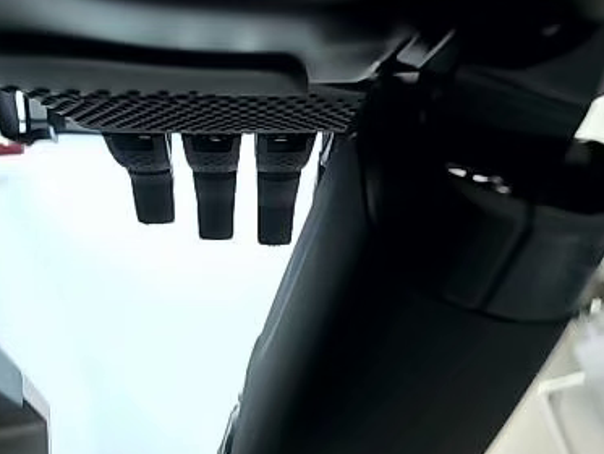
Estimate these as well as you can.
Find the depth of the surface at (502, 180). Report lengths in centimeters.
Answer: That's 5.8 centimeters.
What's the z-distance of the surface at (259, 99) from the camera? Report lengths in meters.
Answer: About 0.078 meters.
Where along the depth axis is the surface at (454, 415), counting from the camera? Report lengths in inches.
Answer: Somewhere near 2.8 inches.
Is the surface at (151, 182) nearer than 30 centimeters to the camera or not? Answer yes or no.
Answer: Yes
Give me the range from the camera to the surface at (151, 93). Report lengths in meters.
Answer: It's about 0.070 meters away.
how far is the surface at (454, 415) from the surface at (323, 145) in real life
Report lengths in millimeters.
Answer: About 106 millimeters, straight-line.
